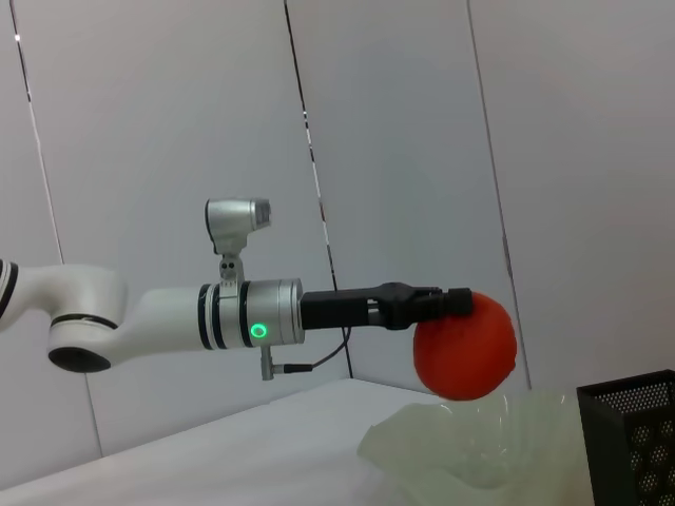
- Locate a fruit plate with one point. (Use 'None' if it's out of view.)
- (x=475, y=448)
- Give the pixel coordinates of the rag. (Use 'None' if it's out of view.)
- None
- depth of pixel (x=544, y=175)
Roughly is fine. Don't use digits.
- sixty-six centimetres
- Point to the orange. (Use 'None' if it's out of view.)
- (x=464, y=346)
